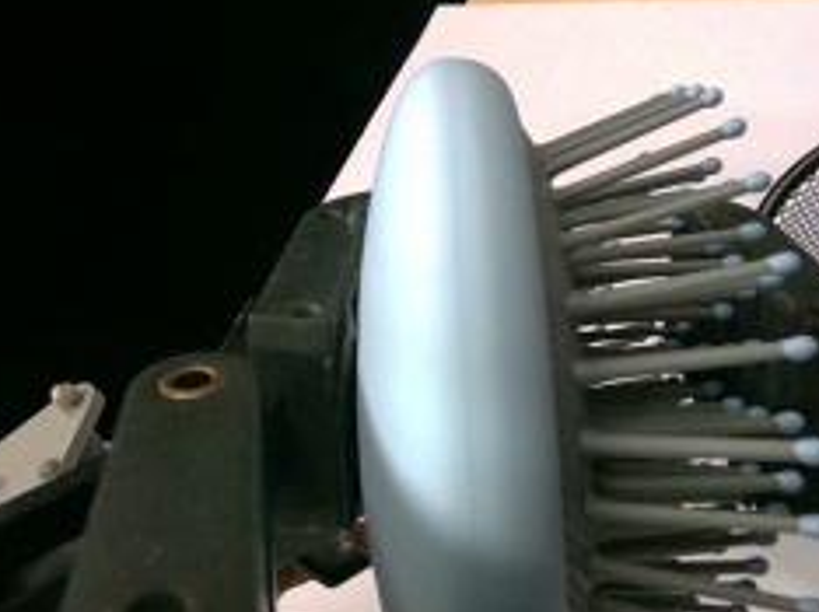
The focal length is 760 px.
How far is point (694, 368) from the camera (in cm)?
7.9
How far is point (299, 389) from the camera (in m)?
0.075
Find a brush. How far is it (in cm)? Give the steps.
Location: (582, 477)
Edges: (358, 342), (817, 342)
Size in pixels = 817 - 358 = 459 px
Actual size ≈ 4.4 cm
Distance = focal length * actual size / size in pixels = 760 * 4.4 / 459 = 7.3 cm
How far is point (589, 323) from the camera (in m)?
0.087
